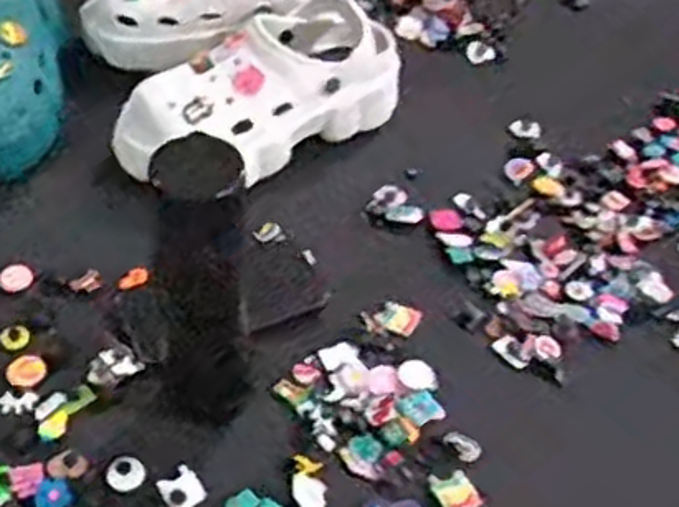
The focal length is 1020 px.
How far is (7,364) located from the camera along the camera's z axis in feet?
2.534

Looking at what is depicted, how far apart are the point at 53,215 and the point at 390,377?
32.7 centimetres

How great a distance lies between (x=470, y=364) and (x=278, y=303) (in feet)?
0.524

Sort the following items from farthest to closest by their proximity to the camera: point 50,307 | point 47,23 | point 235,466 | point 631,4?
point 631,4 > point 47,23 > point 50,307 > point 235,466

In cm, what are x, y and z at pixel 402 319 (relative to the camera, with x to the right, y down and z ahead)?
(5.0, 5.3, 82.6)

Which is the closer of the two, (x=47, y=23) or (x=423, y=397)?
(x=423, y=397)

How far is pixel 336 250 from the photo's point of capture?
86.5 centimetres

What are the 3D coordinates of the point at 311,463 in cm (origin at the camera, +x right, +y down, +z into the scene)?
(-2.0, 15.1, 73.0)

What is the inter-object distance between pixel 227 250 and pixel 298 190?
0.093 m

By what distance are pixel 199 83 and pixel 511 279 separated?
313 mm

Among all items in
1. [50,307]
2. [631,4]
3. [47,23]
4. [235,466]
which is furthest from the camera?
[631,4]

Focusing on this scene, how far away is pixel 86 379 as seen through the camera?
2.506 feet

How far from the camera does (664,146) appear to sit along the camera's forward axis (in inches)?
38.49

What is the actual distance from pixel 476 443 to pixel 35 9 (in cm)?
55.0

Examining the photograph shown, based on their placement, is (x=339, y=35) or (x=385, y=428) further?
(x=339, y=35)

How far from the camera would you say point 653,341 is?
0.830 meters

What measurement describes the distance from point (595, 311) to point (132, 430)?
0.379 meters

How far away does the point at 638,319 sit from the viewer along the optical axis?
2.751 ft

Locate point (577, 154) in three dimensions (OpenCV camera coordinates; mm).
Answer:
(222, -92, 991)

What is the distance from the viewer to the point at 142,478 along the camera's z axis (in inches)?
28.23

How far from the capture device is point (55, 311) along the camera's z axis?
2.644 ft

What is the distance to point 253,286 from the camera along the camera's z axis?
836 mm

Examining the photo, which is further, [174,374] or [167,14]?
[167,14]
